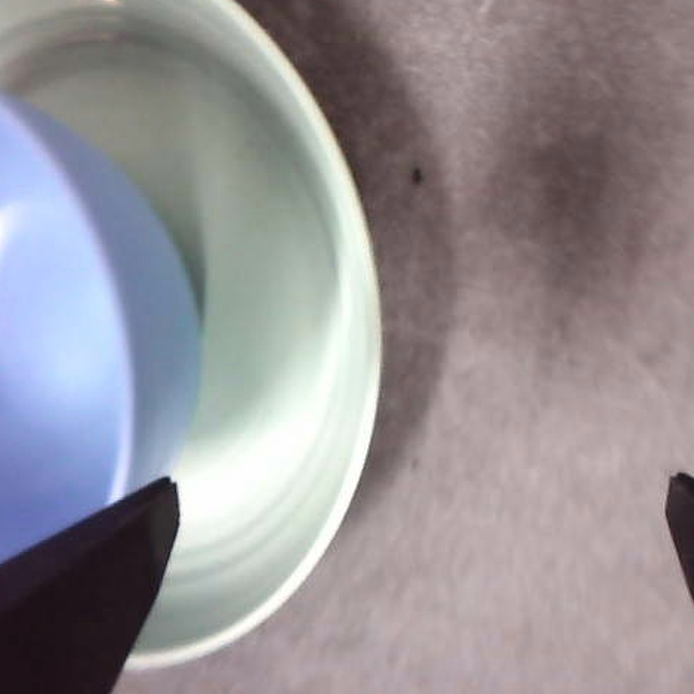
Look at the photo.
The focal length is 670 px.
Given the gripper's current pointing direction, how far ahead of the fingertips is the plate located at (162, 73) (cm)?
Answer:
10.0 centimeters
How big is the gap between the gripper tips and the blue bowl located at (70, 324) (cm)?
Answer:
13.9 centimeters
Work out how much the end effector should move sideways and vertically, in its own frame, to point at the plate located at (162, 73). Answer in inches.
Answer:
left by 2.9 inches / up by 2.9 inches
